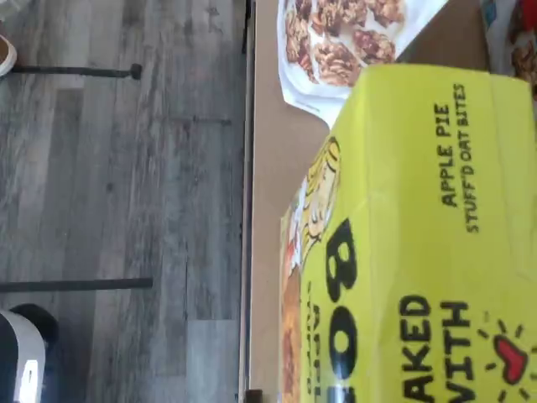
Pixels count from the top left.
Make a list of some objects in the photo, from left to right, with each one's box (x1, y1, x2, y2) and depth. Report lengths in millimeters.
1. white snack bag: [277, 0, 447, 128], 245 mm
2. yellow snack box: [279, 65, 537, 403], 119 mm
3. white snack bag: [481, 0, 537, 111], 291 mm

